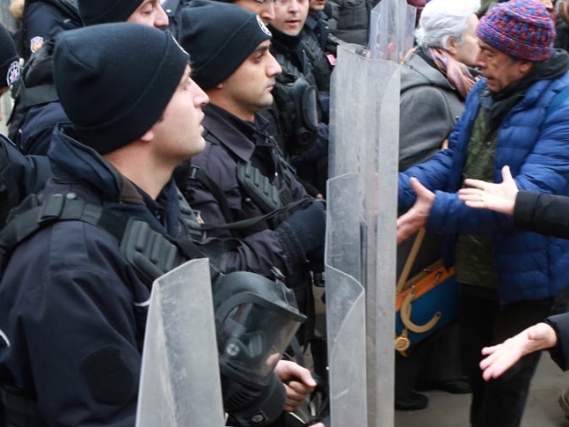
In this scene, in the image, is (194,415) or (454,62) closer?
(194,415)

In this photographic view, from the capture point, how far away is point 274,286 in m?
1.84

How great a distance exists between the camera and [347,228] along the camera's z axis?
1895mm

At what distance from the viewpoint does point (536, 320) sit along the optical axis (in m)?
3.24

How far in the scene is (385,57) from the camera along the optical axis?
3469mm

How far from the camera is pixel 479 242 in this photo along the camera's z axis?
3249mm

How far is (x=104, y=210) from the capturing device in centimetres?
177

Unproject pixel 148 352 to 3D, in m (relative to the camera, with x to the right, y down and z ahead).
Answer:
(-0.17, 0.17, 1.04)

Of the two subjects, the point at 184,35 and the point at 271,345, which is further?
the point at 184,35

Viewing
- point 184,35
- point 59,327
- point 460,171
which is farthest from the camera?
point 460,171

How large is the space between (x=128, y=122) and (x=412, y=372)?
2.43 meters

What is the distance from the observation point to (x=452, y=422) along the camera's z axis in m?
3.92

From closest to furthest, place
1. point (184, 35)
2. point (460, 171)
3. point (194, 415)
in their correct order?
point (194, 415) < point (184, 35) < point (460, 171)

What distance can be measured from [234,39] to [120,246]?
1232mm

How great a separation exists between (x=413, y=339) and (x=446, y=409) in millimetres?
618

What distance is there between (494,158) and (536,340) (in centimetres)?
128

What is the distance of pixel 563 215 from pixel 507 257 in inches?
19.8

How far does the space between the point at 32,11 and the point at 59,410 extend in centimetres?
357

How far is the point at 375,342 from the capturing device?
2044 millimetres

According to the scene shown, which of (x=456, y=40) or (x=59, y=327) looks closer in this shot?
(x=59, y=327)

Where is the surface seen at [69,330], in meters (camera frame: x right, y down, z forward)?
(-0.41, 0.22, 1.60)

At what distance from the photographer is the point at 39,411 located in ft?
5.67

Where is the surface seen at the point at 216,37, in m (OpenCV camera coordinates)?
(-0.22, -0.58, 2.74)
